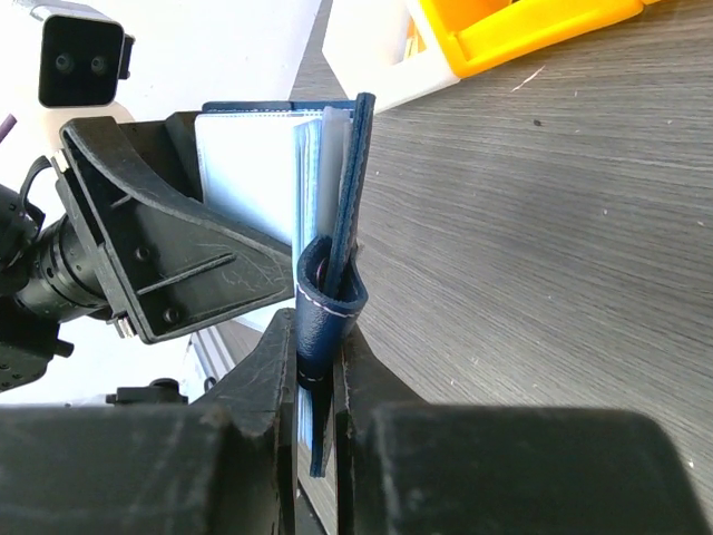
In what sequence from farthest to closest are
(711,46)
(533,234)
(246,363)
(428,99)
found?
(428,99)
(533,234)
(711,46)
(246,363)

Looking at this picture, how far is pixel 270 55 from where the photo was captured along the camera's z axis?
27.48 inches

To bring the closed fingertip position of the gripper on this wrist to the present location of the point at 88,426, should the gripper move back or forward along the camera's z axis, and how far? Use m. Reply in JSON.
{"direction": "back", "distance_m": 0.117}

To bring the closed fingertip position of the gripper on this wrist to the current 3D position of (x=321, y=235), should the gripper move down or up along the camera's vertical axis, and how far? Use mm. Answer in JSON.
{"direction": "up", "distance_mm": 25}

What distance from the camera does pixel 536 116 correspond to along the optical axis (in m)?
0.307

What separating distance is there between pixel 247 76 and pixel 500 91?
0.467 metres

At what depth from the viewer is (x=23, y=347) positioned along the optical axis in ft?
0.897

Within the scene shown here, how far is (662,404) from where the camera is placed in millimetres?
216

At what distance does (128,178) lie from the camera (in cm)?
18.9

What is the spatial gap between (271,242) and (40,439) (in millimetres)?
153

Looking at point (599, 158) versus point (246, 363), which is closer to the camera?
point (246, 363)

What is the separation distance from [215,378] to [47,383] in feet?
0.933

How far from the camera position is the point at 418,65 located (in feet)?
1.141

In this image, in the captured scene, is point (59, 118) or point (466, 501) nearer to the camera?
point (466, 501)

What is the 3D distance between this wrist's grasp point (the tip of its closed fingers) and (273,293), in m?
0.050

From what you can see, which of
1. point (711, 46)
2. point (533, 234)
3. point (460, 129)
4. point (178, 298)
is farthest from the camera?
point (460, 129)

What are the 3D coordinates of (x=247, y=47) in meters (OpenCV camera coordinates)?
(-0.157, -0.316, 0.680)

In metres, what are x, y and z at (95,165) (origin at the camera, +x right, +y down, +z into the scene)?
(-0.106, -0.041, 0.188)

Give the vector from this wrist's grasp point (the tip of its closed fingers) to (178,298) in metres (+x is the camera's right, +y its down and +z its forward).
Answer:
(-0.065, -0.004, 0.055)

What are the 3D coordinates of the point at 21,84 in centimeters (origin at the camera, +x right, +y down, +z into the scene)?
(-15.3, -8.4, 20.9)

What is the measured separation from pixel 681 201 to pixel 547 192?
7.2cm

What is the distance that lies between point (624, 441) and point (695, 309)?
0.219 metres

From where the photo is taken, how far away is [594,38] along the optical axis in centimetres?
28.4

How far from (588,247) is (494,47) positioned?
135mm

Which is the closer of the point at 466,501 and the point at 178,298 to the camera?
the point at 466,501

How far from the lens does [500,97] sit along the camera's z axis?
33.5cm

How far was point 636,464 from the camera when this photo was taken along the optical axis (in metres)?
0.033
